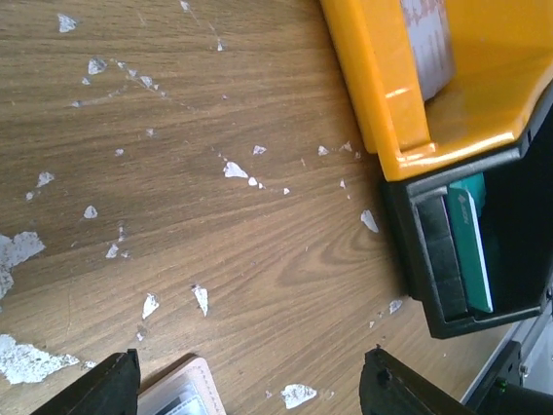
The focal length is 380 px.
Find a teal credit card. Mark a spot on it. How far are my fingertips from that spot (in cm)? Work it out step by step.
Where the fingertips would meet: at (248, 374), depth ≈ 9.5 cm
Teal credit card: at (460, 200), depth ≈ 21.4 cm
Forward = object depth - fingertip depth = 21.4 - 9.5 = 11.9 cm
Right of the fingertips ≈ 12.0 cm
Down from the fingertips ≈ -5.5 cm
Distance = √(forward² + right² + down²) = √(11.9² + 12.0² + (-5.5)²) = 17.8 cm
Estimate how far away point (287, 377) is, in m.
0.202
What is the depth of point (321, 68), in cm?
21.4
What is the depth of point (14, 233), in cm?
11.8
